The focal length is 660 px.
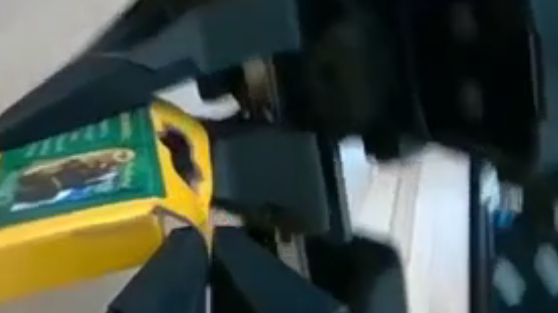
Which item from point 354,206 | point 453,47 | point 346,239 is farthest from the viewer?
point 354,206

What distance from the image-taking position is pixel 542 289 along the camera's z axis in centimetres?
76.7

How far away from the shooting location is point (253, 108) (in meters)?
0.19

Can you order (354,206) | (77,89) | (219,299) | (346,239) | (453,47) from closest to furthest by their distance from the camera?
(219,299) < (77,89) < (453,47) < (346,239) < (354,206)

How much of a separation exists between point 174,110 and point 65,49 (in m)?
0.12

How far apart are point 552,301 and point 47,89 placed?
0.73 m

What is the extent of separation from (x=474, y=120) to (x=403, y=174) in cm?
33.6

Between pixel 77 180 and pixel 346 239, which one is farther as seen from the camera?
pixel 346 239

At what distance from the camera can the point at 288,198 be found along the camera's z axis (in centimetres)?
17.1

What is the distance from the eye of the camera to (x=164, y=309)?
74 millimetres

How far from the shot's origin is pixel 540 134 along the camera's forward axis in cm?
15.1

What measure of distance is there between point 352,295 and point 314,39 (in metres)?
0.07

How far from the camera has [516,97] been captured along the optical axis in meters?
0.15

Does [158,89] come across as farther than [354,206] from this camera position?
No

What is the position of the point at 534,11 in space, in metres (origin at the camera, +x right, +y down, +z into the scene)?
(0.050, -0.029, 0.143)

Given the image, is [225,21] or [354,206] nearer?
[225,21]

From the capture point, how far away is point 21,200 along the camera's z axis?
11.0 centimetres

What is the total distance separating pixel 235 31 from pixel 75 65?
0.04 m

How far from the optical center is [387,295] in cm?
19.0

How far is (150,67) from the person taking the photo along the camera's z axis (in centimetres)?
15.1

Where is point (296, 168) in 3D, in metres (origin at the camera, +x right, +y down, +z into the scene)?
(0.003, 0.003, 0.169)

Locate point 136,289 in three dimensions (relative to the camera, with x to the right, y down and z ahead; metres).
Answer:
(-0.018, 0.016, 0.079)
